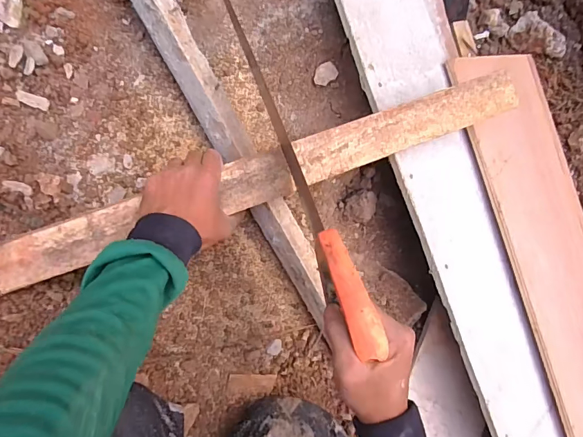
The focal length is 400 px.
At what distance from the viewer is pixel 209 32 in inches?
21.87

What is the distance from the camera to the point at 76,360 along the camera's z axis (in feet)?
0.903

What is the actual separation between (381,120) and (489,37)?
0.463 metres

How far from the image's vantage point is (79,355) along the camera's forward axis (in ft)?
0.916

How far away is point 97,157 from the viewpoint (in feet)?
1.715

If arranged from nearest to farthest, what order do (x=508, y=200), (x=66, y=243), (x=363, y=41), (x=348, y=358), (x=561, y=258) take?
(x=348, y=358) → (x=66, y=243) → (x=363, y=41) → (x=508, y=200) → (x=561, y=258)

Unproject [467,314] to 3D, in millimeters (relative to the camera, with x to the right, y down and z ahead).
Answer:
(255, 139, 579)

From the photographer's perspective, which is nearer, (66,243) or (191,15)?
(66,243)

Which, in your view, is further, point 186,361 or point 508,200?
point 508,200

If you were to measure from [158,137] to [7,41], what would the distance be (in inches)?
8.28

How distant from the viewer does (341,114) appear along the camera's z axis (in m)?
0.602

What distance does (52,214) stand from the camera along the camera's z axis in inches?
19.71

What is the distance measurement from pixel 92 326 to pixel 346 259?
21.1cm

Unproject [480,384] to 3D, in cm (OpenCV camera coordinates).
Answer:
(27.5, 24.2, 57.9)

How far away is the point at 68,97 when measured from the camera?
1.689ft

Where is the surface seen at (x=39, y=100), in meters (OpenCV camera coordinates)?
(-0.317, -0.148, 0.502)

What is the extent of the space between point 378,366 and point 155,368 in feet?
0.976

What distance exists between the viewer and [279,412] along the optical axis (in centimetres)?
50.1

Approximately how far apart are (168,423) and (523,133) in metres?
0.701

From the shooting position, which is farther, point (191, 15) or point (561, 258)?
point (561, 258)

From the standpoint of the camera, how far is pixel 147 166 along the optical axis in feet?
1.756

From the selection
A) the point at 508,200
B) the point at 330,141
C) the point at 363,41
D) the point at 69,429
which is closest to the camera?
the point at 69,429

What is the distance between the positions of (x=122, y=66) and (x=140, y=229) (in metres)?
0.261
